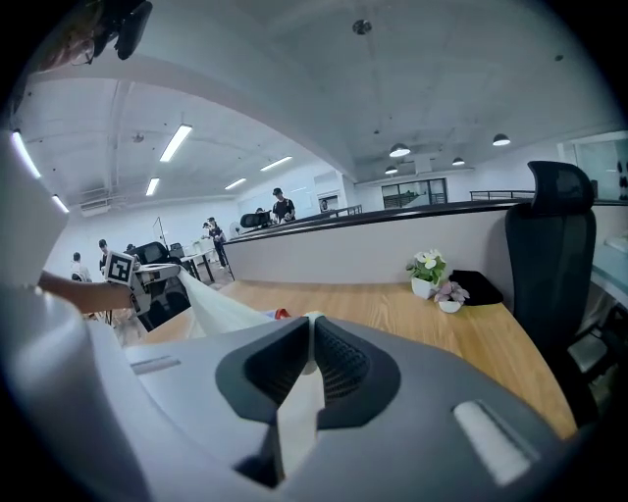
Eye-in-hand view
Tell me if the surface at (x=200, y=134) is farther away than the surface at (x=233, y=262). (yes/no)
yes
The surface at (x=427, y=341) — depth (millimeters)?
roughly 246 mm
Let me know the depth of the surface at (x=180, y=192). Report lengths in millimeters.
roughly 4059 mm
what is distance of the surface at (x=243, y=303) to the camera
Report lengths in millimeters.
roughly 580 mm
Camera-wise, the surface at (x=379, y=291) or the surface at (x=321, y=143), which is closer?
the surface at (x=379, y=291)
